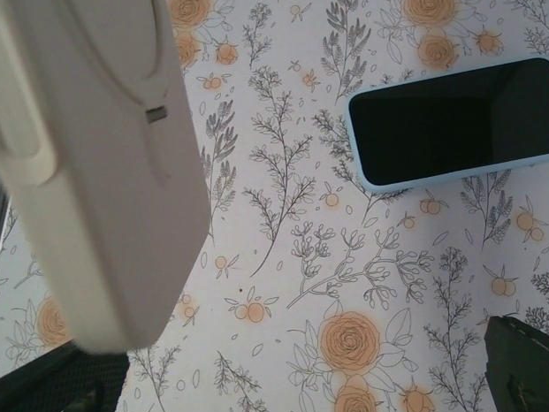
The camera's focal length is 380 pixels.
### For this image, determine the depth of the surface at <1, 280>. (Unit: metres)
0.294 m from the camera.

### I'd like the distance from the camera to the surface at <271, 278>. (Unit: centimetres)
That's 26.2 cm.

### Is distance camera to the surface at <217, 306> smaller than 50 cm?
Yep

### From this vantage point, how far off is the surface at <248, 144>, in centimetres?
About 28.6 cm from the camera.

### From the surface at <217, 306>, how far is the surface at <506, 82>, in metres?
It comes to 0.253 m.

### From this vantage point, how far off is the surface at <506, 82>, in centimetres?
Around 25.2 cm.

